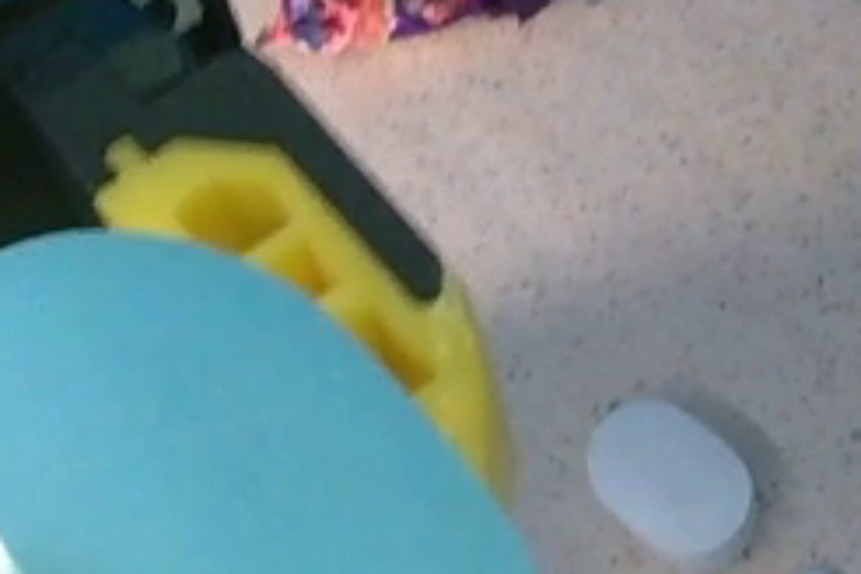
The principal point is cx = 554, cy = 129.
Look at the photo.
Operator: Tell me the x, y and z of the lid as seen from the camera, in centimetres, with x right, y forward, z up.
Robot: (-2.5, 10.3, -3.1)
